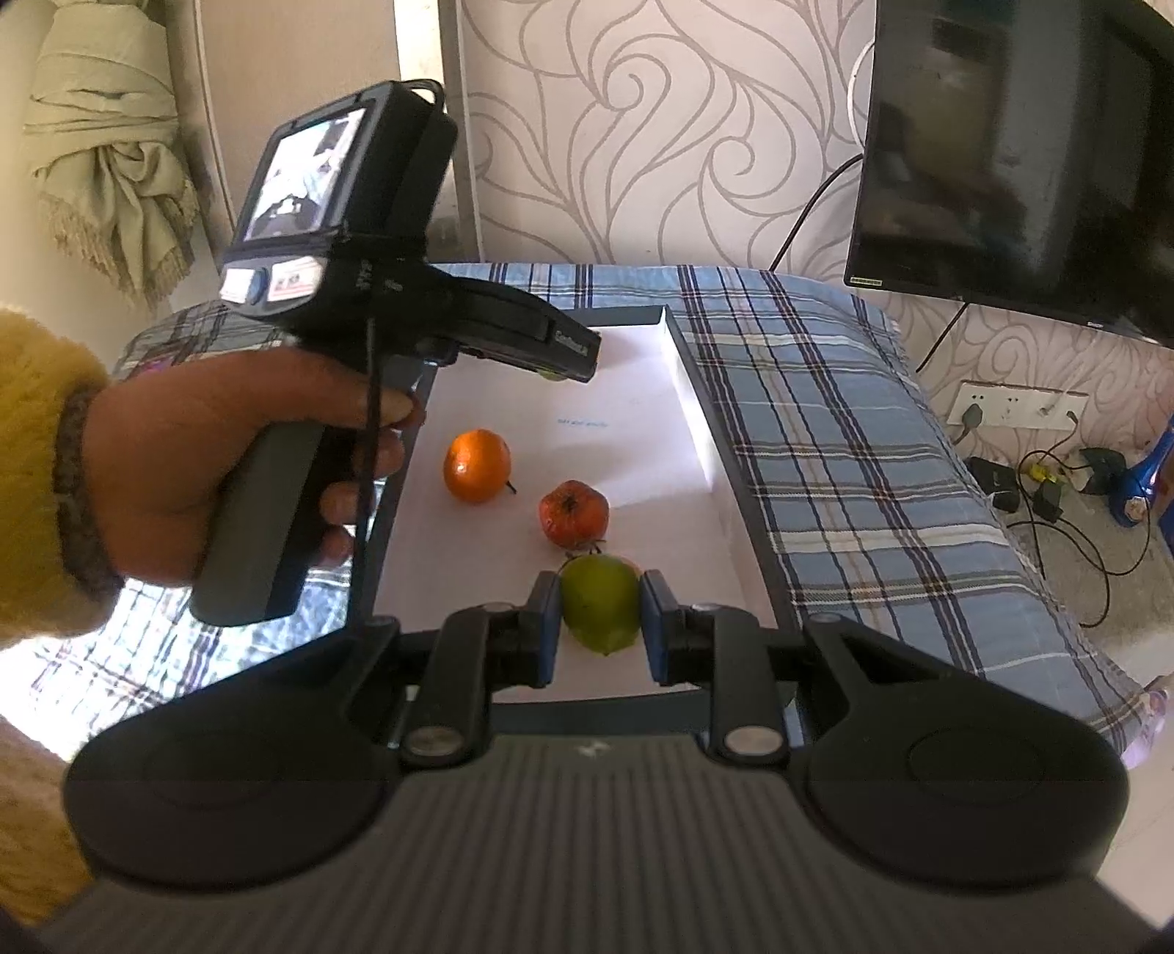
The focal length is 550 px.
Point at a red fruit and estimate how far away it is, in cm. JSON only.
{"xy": [573, 514], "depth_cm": 25.1}
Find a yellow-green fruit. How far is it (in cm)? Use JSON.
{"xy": [600, 602], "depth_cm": 12.8}
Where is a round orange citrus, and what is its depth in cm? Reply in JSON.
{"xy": [477, 465], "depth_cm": 28.1}
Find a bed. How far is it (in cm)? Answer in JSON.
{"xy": [843, 453], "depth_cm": 33.2}
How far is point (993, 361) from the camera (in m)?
0.704
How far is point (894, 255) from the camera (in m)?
0.544
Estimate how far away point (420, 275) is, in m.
0.158
